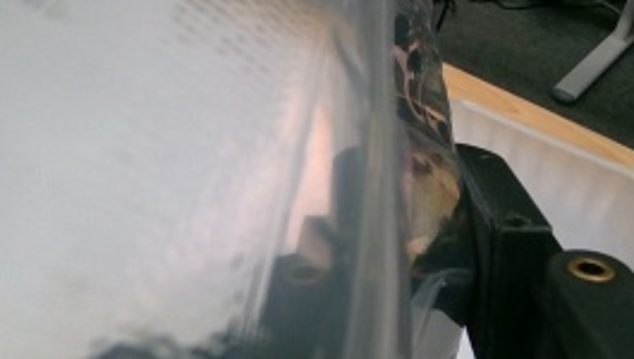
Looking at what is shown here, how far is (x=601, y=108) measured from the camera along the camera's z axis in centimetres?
131.6

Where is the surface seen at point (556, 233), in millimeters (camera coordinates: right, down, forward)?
(132, 30, 276)

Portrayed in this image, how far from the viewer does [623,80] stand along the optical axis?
1.39m

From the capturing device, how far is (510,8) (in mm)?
1662

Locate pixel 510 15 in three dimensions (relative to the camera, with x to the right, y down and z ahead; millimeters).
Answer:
(640, -541, 1635)

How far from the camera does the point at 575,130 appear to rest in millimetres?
398

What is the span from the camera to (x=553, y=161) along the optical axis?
25.9cm

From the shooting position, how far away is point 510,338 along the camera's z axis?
0.08m

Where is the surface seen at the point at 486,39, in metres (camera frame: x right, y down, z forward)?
(0.529, -0.435, 1.553)

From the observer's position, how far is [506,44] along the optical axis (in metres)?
1.54

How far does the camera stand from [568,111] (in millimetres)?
1319

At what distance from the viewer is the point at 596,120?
129.1 cm
